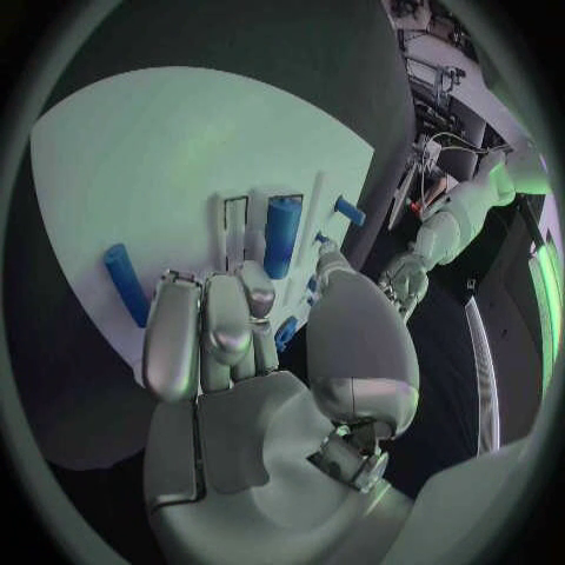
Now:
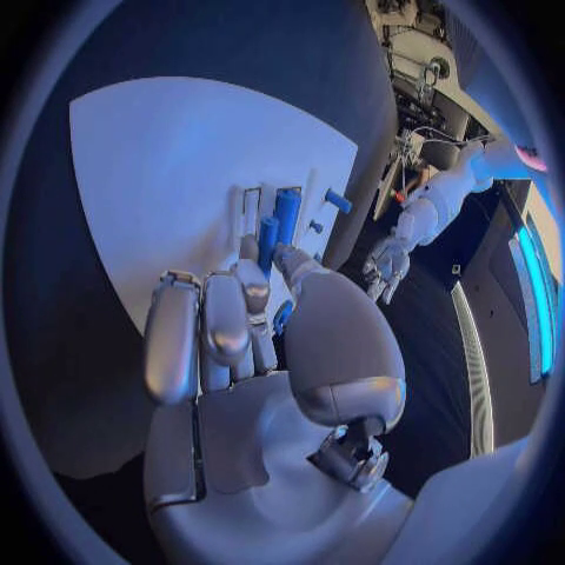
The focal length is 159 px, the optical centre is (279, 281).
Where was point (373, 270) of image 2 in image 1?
[388, 290]
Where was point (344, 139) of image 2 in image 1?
[359, 140]
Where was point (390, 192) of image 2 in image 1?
[405, 202]
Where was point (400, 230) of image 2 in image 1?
[419, 246]
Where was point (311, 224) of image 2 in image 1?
[317, 237]
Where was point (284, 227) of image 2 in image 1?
[277, 243]
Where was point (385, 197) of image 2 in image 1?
[400, 207]
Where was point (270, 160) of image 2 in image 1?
[262, 161]
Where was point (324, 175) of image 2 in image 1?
[333, 181]
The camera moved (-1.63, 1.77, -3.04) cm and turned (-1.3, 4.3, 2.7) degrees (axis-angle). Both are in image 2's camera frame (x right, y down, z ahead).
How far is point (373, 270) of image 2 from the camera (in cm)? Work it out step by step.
In image 1: (388, 290)
Lens distortion: too large to triangulate
Depth by eye ≈ 34.0 cm
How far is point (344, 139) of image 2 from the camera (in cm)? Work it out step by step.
In image 1: (359, 140)
Lens distortion: too large to triangulate
Depth by eye ≈ 21.6 cm
